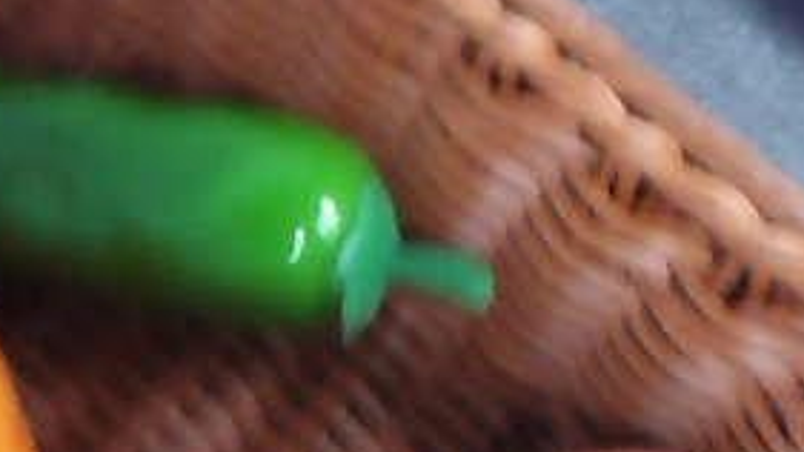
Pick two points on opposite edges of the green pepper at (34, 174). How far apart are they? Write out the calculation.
Real size ≈ 2.7 cm
Edges: (17, 260), (53, 81)
Apparent size = √((53 − 17)² + (260 − 81)²) = 183 px
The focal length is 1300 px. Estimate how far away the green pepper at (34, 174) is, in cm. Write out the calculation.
Distance = focal length × real size / apparent size = 1300 × 2.7 / 183 = 19.2 cm
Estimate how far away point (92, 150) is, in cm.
18.8
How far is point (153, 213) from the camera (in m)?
0.184
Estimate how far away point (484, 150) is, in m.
0.184
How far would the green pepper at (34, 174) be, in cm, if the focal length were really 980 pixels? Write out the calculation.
Distance = focal length × real size / apparent size = 980 × 2.7 / 183 = 14.5 cm
